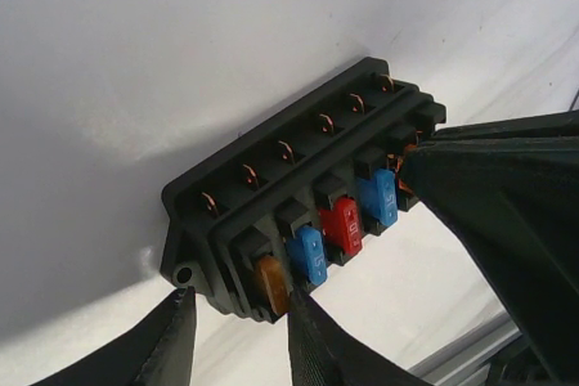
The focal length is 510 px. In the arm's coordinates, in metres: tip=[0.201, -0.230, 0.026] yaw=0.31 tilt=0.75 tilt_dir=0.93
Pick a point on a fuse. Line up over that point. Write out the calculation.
Fuse: at (305, 250)
Going straight down, the gripper lands at: (218, 292)
Error right in the picture ~ 0.021 m
Error up in the picture ~ 0.012 m
Picture right, in the arm's axes = (cos(yaw), sin(yaw)) = (cos(0.31), sin(0.31)) = (0.952, 0.305)
Picture up, in the arm's axes = (-sin(yaw), cos(yaw)) = (-0.305, 0.952)
Move = error right * picture right + error up * picture up = 0.021 * (0.952, 0.305) + 0.012 * (-0.305, 0.952) = (0.016, 0.018) m
New position = tip + move = (0.201, -0.230) + (0.016, 0.018) = (0.217, -0.212) m
Length of the move = sqrt(0.016**2 + 0.018**2) = 0.024 m
Lined up to begin with (within 0.02 m)? 0.024 >= 0.02, so no
